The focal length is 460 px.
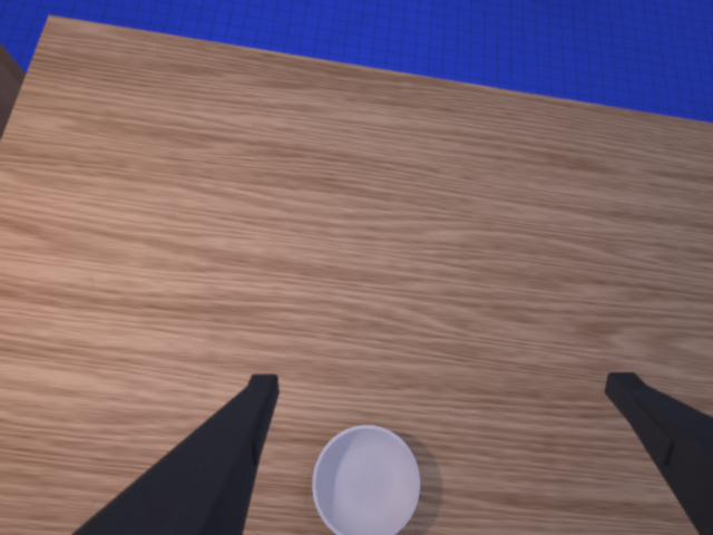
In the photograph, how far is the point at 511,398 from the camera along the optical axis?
0.465 meters

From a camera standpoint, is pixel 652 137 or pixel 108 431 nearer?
pixel 108 431

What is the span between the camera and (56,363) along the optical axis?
1.398ft

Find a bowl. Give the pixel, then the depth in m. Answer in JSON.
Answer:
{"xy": [365, 482], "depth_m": 0.423}

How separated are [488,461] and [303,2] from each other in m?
1.668

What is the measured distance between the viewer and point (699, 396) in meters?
0.488

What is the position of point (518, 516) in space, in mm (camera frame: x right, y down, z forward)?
(151, 232, 433)

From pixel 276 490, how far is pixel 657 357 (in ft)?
1.359

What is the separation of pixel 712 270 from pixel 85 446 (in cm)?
67.9

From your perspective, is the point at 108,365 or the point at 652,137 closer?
the point at 108,365

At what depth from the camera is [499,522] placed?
42.9 cm

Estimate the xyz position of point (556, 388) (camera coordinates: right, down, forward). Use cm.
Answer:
(20.4, 12.3, 47.3)

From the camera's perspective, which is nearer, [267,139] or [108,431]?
[108,431]

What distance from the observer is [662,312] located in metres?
0.512

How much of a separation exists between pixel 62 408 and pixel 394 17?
5.467 feet

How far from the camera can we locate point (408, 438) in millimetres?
442

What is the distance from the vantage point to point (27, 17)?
1.494 meters

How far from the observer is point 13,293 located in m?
0.440
